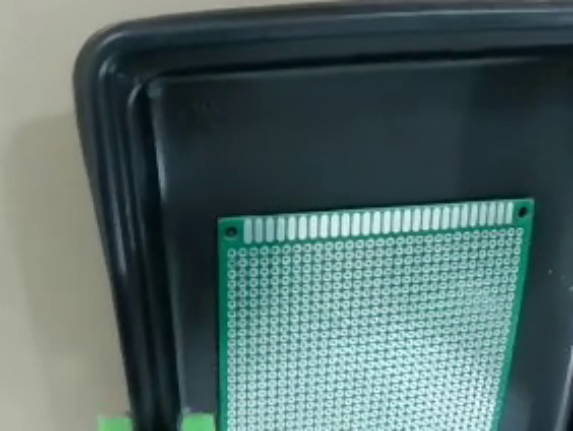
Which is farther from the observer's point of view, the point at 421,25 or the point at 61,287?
the point at 61,287

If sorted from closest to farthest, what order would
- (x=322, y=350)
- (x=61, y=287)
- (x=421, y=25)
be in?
(x=421, y=25) → (x=61, y=287) → (x=322, y=350)

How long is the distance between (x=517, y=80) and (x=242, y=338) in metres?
0.090

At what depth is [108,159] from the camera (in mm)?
116

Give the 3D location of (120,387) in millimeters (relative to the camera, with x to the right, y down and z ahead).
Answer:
(-40, 42, 172)

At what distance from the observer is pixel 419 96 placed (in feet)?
0.541

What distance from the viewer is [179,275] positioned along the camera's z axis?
163 mm

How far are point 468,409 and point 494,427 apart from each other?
0.013 m

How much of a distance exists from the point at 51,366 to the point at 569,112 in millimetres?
142

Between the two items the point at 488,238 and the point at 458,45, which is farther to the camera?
the point at 488,238

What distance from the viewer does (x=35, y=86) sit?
0.474ft

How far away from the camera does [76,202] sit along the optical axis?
15.4cm

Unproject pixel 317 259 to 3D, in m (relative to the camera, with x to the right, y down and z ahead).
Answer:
(0.007, 0.010, 0.171)

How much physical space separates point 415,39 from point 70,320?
9.8cm

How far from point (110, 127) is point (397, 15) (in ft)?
0.177

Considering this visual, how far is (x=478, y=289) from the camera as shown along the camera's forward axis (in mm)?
185

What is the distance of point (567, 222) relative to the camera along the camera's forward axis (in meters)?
0.186

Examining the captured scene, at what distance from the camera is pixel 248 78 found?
15.3cm

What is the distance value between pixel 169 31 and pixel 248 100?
3.9cm

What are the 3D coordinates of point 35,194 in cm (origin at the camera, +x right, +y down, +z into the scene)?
(-5.4, -0.5, 15.2)

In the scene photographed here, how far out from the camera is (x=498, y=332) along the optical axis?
191mm

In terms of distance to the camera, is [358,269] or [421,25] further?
[358,269]

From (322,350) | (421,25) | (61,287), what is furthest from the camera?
(322,350)
